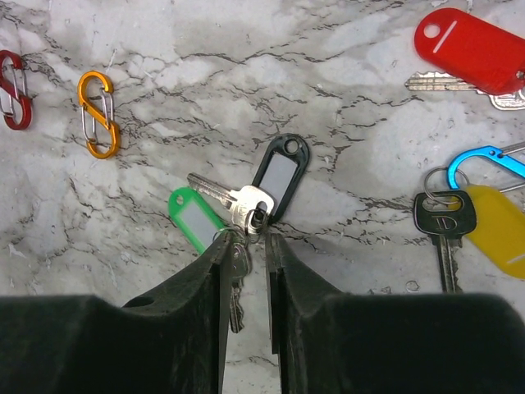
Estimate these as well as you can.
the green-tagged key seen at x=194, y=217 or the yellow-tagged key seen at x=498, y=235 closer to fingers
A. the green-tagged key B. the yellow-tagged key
A. the green-tagged key
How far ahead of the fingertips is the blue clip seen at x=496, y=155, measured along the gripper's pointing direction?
14 mm.
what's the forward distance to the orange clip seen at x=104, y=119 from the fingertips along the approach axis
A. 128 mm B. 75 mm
B. 75 mm
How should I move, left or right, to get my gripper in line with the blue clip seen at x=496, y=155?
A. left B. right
B. right
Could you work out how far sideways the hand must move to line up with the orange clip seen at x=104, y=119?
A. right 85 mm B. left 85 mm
B. left 85 mm
